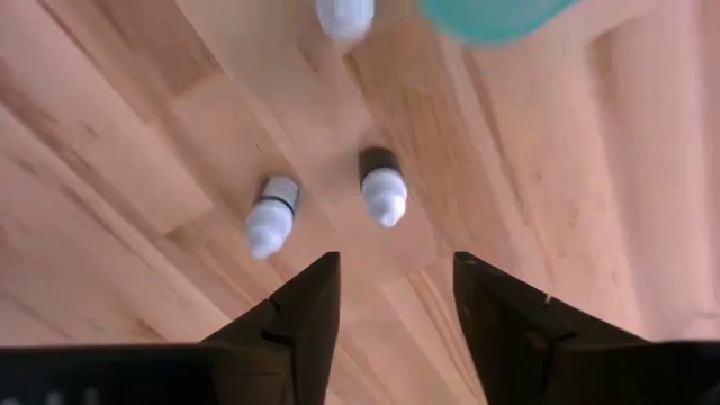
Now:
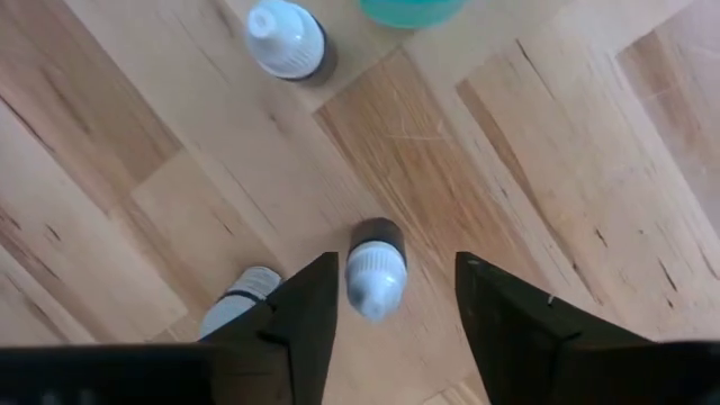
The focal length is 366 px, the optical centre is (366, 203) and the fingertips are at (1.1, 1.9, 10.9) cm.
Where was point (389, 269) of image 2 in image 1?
[398, 192]
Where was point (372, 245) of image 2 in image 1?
[383, 171]
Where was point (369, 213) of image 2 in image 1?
[376, 142]
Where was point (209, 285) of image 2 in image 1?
[238, 188]
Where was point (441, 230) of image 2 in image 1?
[428, 160]
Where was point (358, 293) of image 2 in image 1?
[377, 207]
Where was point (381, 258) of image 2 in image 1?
[393, 183]
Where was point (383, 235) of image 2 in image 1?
[389, 163]
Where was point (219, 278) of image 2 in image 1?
[246, 183]
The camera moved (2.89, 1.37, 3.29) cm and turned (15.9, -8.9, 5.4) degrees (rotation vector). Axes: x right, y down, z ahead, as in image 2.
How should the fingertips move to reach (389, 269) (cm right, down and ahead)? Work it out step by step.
Match in image 1: (398, 192)
Lens distortion: small
Corrected for the turn = (398, 192) rotated by (-15.9, 8.9, -5.4) degrees = (462, 291)
Parallax in x = 462 - 389 = 73 px
Pixels from centre = 462 - 366 = 96 px
Depth = (focal length · move right - pixels from centre · move ahead) / parallax = (366 · 2.89 - 96 · 3.29) / 73 = (1057.74 - 315.84) / 73 = 741.9 / 73 = 10.2 cm
Right of the camera = (x - centre x) · depth / focal length = (389 - 366) · 10.2 / 366 = 0.6 cm
Down from the camera = (y - centre y) · depth / focal length = (269 - 203) · 10.2 / 366 = 1.8 cm
From the fingertips = (right, down, depth) - fingertips = (0.6, 1.8, 10.2) - (1.1, 1.9, 10.9) = (-0.5, -0.1, -0.7) cm
Between the fingers? yes
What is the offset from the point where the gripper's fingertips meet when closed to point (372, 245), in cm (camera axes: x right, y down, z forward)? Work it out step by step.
Match in image 1: (383, 171)
Lens distortion: small
Corrected for the turn = (383, 171) rotated by (-15.9, 8.9, -5.4) degrees = (443, 270)
Parallax in x = 443 - 372 = 71 px
Pixels from centre = 443 - 366 = 77 px
Depth = (focal length · move right - pixels from centre · move ahead) / parallax = (366 · 2.89 - 77 · 3.29) / 71 = (1057.74 - 253.33) / 71 = 804.41 / 71 = 11.3 cm
Right of the camera = (x - centre x) · depth / focal length = (372 - 366) · 11.3 / 366 = 0.2 cm
Down from the camera = (y - centre y) · depth / focal length = (245 - 203) · 11.3 / 366 = 1.3 cm
From the fingertips = (right, down, depth) - fingertips = (0.2, 1.3, 11.3) - (1.1, 1.9, 10.9) = (-0.9, -0.6, 0.4) cm
Between the fingers? maybe
